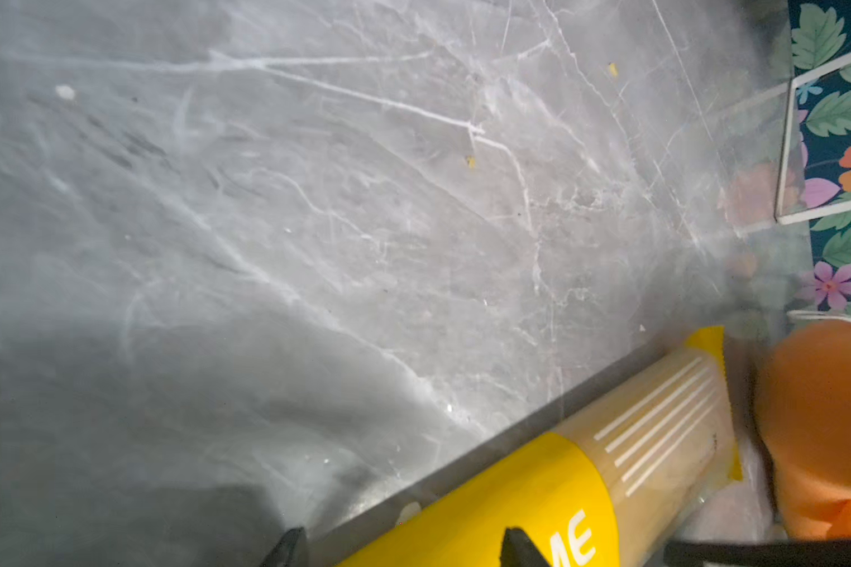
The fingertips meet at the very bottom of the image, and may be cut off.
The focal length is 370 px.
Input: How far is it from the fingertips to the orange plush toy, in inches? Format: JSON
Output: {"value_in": 13.1}
